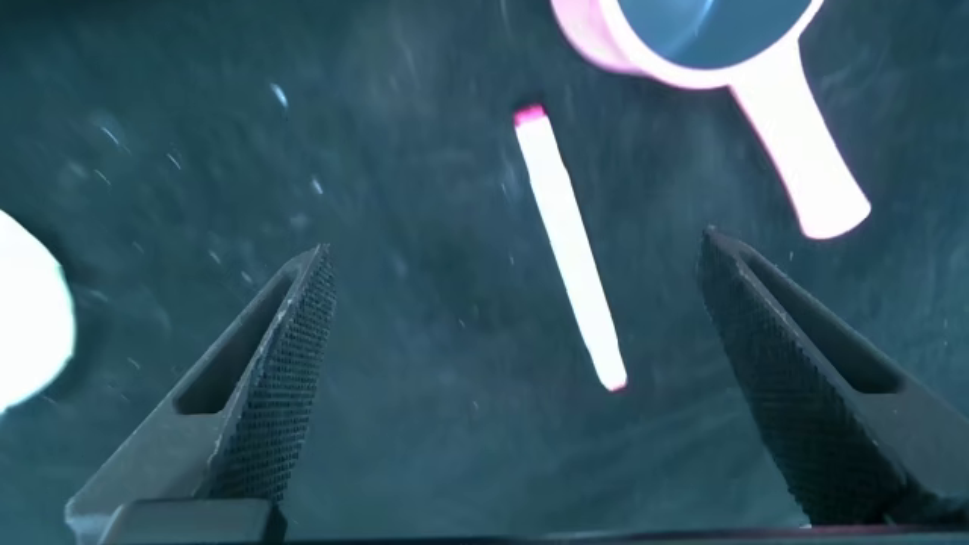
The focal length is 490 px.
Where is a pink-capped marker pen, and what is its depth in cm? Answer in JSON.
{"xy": [568, 241], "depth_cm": 22.3}
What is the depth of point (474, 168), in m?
0.206
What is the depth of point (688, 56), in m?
0.182
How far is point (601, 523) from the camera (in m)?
0.313
